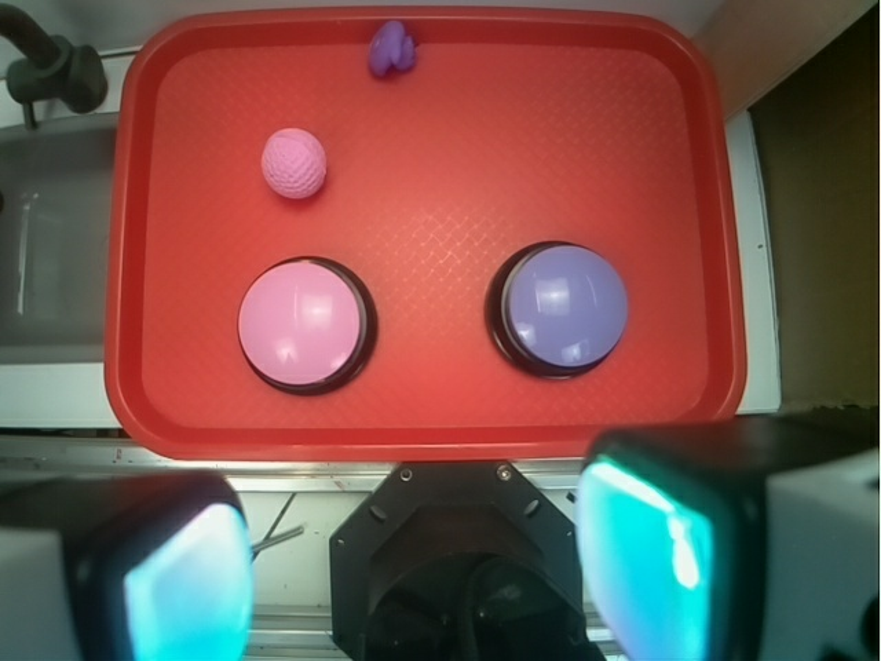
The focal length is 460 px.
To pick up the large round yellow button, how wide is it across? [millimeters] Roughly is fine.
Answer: The camera can't see the large round yellow button from here.
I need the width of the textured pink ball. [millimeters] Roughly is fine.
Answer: 42 millimetres
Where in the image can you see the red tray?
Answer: (688,207)
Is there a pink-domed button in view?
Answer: yep
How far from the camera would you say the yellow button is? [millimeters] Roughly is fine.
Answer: I don't see a yellow button.
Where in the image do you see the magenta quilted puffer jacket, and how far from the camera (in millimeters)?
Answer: I can't see the magenta quilted puffer jacket here.
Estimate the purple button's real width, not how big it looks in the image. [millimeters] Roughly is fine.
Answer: 77 millimetres
